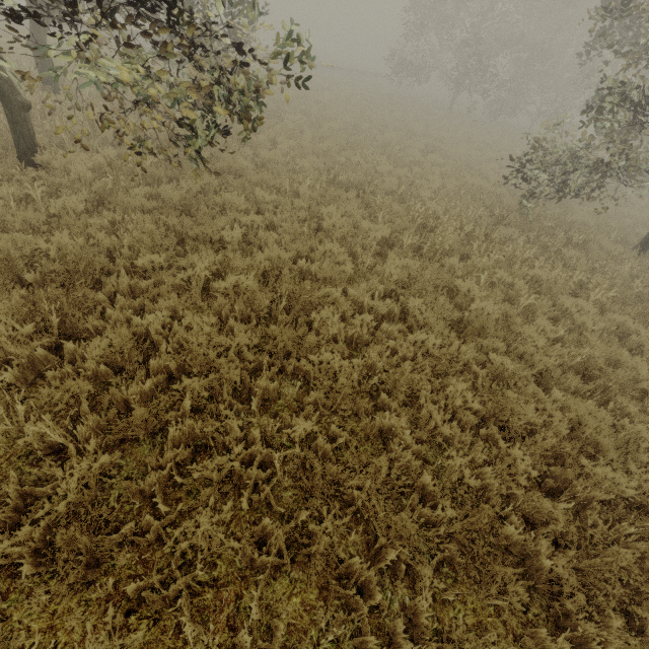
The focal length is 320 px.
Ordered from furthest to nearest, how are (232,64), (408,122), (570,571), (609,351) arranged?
1. (408,122)
2. (609,351)
3. (232,64)
4. (570,571)

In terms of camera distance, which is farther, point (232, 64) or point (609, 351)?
point (609, 351)

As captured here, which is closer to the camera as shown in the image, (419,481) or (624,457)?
(419,481)

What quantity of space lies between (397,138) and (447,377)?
14.2 m

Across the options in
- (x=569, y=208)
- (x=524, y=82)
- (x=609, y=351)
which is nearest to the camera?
(x=609, y=351)

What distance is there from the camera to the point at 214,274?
5.94 m

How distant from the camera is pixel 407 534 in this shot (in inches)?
113

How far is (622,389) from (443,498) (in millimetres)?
4674

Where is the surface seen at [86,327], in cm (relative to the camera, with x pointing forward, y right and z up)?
(427, -313, -3)

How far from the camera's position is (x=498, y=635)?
2.94 metres

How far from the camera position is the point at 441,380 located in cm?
484

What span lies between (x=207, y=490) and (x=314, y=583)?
4.25 feet

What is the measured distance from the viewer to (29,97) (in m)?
9.09

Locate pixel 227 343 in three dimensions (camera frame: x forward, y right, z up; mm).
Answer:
(4254, -1270, -246)

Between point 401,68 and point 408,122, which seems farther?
point 401,68

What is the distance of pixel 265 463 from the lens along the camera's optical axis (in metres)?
3.62

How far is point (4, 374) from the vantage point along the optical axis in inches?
135

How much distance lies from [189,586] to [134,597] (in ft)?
1.35

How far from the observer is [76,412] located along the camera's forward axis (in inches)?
141

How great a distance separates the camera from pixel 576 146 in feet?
33.0

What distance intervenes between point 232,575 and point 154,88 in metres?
5.67
